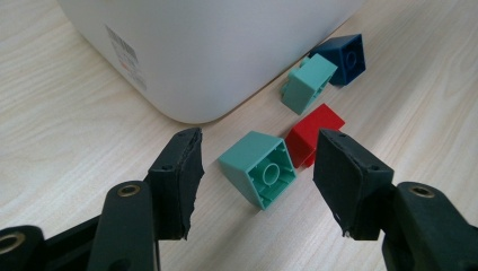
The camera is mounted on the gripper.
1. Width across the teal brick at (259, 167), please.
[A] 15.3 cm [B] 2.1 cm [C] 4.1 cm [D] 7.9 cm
[C]
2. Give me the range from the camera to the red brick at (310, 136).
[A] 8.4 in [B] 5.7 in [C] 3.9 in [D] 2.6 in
[B]
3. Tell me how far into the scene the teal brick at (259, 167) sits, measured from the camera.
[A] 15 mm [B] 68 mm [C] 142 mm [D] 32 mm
[C]
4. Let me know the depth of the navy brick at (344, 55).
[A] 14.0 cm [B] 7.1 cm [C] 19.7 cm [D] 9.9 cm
[C]
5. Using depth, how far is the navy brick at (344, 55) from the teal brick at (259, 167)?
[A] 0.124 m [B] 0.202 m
[A]
